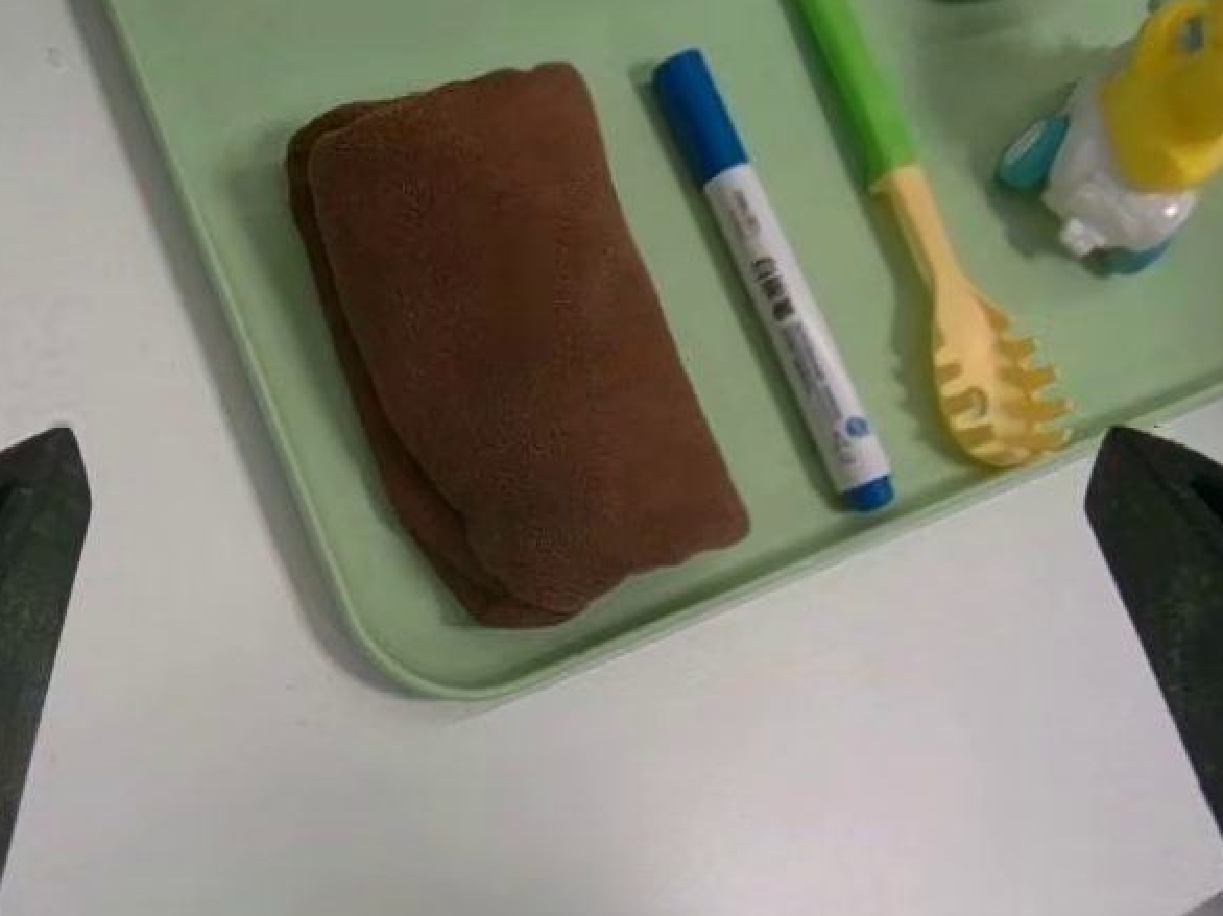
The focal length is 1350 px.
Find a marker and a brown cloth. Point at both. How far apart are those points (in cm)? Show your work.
Marker: pixel (704, 132), depth ≈ 39.5 cm
Brown cloth: pixel (529, 410), depth ≈ 32.2 cm
Offset across the image ≈ 10.2 cm
Depth offset = 39.5 − 32.2 = 7.3 cm
Distance = √(offset across the image² + depth offset²) = √(10.2² + 7.3²) = 12.5 cm
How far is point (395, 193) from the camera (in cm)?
32.2
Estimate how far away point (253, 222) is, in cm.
36.1
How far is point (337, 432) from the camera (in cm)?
35.7
